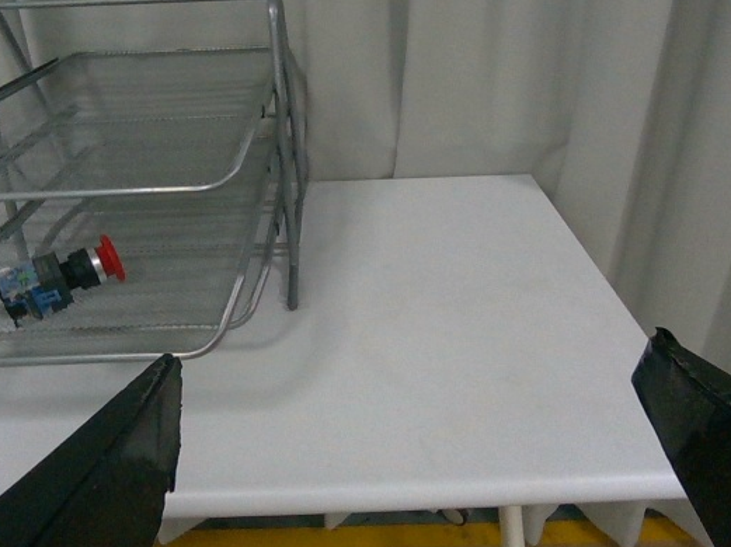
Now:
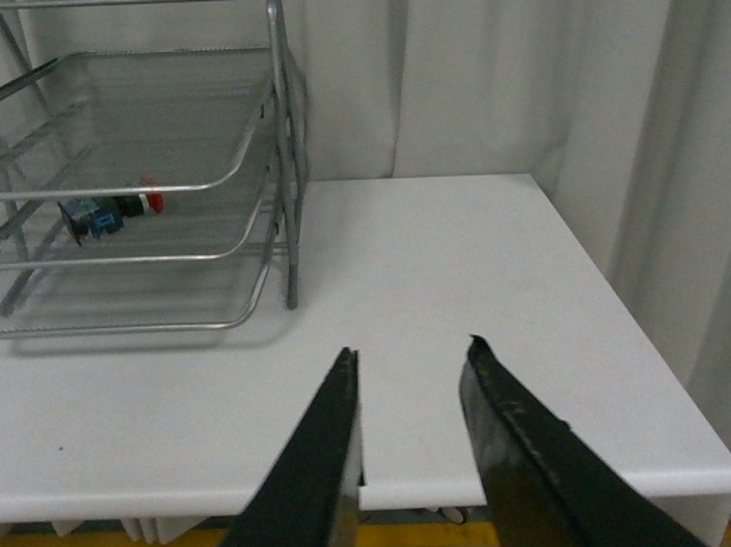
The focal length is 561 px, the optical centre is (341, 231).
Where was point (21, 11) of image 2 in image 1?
[22, 11]
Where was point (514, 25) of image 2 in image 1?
[515, 26]
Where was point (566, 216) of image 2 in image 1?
[567, 218]
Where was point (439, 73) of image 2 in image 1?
[441, 74]
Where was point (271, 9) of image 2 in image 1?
[272, 9]
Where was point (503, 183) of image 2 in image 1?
[504, 184]
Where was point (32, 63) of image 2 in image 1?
[33, 63]
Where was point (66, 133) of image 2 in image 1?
[67, 133]
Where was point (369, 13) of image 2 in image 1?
[371, 13]
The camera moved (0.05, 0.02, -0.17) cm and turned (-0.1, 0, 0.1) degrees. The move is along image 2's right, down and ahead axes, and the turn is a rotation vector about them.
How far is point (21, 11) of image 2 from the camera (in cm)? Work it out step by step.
Same point in image 1: (22, 11)
Lens distortion: small
Corrected for the turn = (22, 11) rotated by (0.1, 0, -0.1) degrees = (21, 10)
Disparity in y = 10 - 11 = -1 px, too small to triangulate
Depth by eye ≈ 63.5 cm
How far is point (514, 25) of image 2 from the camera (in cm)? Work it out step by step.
Same point in image 1: (515, 26)
Lens distortion: small
Corrected for the turn = (515, 26) rotated by (0.1, 0, -0.1) degrees = (515, 25)
Disparity in x = 515 - 514 = 1 px, too small to triangulate
Depth by eye ≈ 65.4 cm
